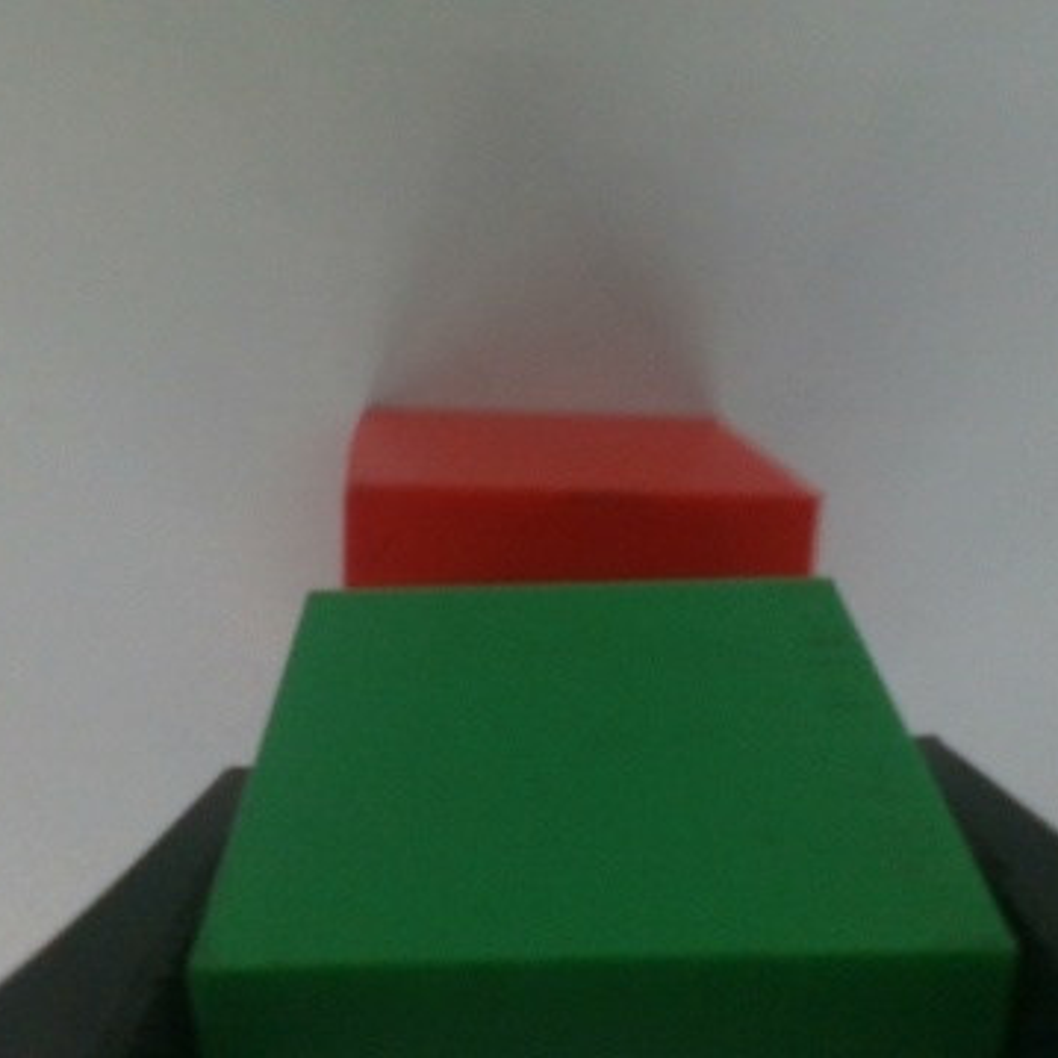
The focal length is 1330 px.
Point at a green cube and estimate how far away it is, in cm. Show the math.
Position in the image: (599, 847)
Edge pixels: (238, 825), (948, 815)
Apparent size = √((948 − 238)² + (825 − 815)²) = 710 px
Physical size ≈ 4.9 cm
Distance from the camera = focal length × physical size / apparent size = 1330 × 4.9 / 710 = 9.2 cm
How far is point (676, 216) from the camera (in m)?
0.175
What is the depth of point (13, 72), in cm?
16.7
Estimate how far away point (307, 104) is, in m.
0.169
